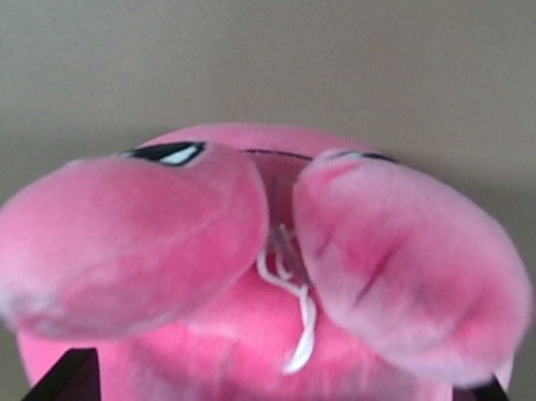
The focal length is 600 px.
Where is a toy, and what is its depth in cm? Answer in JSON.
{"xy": [285, 297], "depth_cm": 19.3}
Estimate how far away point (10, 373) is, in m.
0.304
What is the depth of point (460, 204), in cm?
17.5
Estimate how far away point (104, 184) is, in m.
0.158
